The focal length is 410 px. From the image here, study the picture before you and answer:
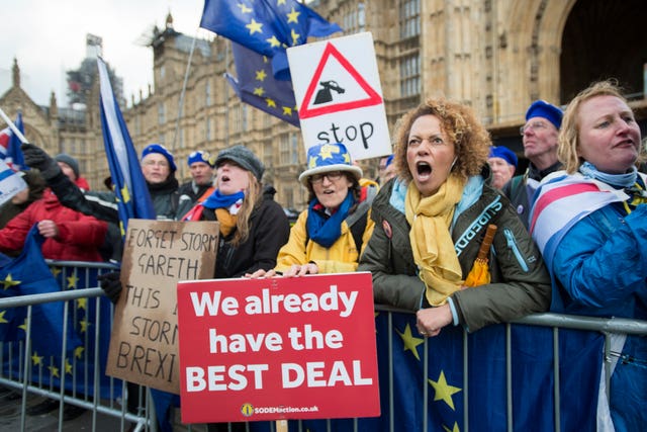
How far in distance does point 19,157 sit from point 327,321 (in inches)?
146

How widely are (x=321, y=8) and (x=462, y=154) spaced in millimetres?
30303

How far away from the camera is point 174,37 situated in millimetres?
49406

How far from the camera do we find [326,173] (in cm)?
253

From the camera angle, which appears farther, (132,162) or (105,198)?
(105,198)

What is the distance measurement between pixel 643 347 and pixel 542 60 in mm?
16105

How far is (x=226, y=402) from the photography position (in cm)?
180

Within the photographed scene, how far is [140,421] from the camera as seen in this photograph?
2.72 meters

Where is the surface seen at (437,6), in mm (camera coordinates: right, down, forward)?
(5218, -9601, 18812)

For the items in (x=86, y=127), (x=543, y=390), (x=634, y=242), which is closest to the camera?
(x=634, y=242)

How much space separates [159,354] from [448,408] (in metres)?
1.58

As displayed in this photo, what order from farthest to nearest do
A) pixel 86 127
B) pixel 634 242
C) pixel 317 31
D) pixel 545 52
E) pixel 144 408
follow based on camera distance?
1. pixel 86 127
2. pixel 545 52
3. pixel 317 31
4. pixel 144 408
5. pixel 634 242

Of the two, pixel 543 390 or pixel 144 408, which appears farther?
pixel 144 408

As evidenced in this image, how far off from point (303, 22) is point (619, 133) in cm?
384

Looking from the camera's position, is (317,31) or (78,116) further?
(78,116)

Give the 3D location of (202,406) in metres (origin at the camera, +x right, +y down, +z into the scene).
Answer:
(-0.53, 0.84, 1.81)

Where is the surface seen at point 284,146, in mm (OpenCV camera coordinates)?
(-3018, -5409, 31797)

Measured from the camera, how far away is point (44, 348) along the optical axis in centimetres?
326

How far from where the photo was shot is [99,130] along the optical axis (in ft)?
206

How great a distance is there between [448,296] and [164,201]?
10.9 ft

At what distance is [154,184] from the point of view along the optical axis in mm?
4191

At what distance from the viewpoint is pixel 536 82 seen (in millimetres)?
15023

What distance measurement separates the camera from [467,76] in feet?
55.9
